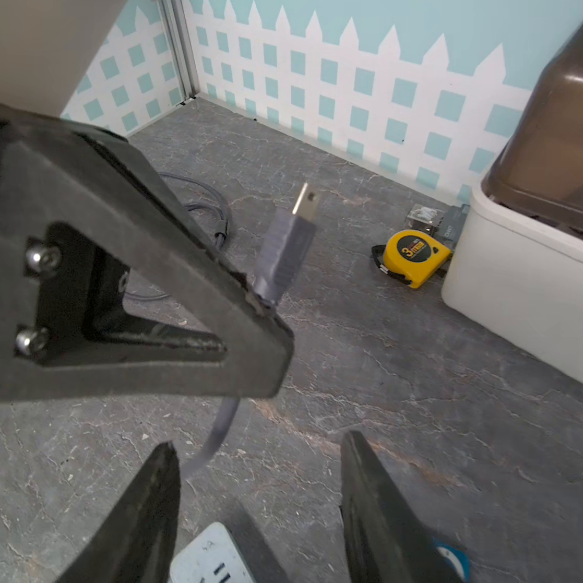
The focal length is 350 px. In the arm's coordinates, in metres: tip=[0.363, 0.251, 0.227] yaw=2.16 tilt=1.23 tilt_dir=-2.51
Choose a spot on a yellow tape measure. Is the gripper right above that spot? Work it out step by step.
Yellow tape measure: at (412, 257)
Spot straight below the gripper: (290, 568)
Gap right in the picture ≈ 0.146 m
Gap up in the picture ≈ 0.237 m
Picture right, in the arm's axes = (cos(yaw), sin(yaw)) = (cos(2.16), sin(2.16)) = (-0.556, 0.831)
Picture up, in the arm's axes = (-sin(yaw), cos(yaw)) = (-0.831, -0.556)
Move = gap right · picture right + gap up · picture up = 0.146 · (-0.556, 0.831) + 0.237 · (-0.831, -0.556) = (-0.278, -0.010) m
Target = tip + move = (0.363, 0.251) + (-0.278, -0.010) = (0.085, 0.241) m
Length of the move = √((-0.278)² + (-0.010)²) = 0.278 m
Lined up (within 0.02 m)? 0.278 ≥ 0.02, so no
